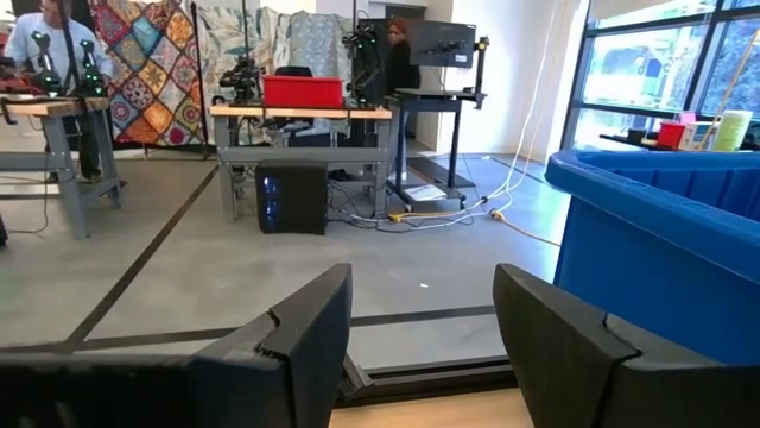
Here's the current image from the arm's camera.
Give the horizontal offset in the image from the fingertips to the bin @ (658, 262).
[a] left 4.7 inches
[b] right 4.7 inches
=> b
If the gripper moves 5.1 inches in the direction it points, is it still short of the bin @ (658, 262), or not?
[a] No
[b] Yes
=> a
